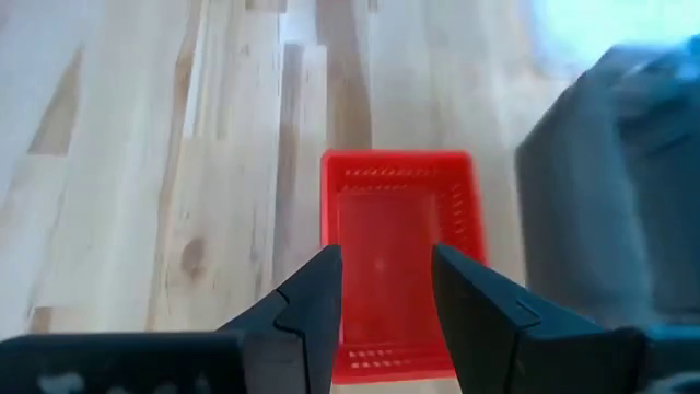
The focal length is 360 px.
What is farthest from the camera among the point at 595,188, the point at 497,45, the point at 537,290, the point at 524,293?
the point at 497,45

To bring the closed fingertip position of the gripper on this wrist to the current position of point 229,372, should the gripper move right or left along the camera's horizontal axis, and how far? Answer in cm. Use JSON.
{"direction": "left", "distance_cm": 2.3}

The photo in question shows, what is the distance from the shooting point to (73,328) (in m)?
0.265

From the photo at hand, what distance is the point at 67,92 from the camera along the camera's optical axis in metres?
0.321

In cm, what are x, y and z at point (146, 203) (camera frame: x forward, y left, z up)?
(29.8, 17.6, -0.4)

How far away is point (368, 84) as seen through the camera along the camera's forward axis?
13.95 inches

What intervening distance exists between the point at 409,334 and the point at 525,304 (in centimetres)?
23.9

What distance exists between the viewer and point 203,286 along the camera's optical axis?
284 mm

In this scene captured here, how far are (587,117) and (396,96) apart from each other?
0.548ft

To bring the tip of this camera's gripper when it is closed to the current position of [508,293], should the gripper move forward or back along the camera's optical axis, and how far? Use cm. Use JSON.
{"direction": "back", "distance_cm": 3.6}

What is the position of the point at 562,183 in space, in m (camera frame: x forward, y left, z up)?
(0.280, -0.165, 0.012)

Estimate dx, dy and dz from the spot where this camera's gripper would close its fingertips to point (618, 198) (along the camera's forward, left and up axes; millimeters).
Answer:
(120, -161, 18)

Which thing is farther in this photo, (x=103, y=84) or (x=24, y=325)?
(x=103, y=84)

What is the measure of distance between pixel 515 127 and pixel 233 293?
1.012 feet

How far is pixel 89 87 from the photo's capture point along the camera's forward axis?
1.063 ft

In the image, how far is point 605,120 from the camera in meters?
0.242

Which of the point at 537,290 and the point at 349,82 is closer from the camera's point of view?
the point at 537,290

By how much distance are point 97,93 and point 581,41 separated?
1.661ft

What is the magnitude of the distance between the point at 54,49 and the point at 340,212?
312mm

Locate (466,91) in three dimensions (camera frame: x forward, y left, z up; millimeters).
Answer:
(364, -115, 110)

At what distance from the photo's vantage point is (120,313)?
27.2 cm

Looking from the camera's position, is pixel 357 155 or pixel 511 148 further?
pixel 511 148

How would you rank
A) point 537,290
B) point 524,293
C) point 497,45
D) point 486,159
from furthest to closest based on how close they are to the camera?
1. point 497,45
2. point 486,159
3. point 537,290
4. point 524,293

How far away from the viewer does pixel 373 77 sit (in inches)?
14.08

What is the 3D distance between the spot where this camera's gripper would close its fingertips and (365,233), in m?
0.201

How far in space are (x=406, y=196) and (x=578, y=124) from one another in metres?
0.144

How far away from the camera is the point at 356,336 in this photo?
0.934 ft
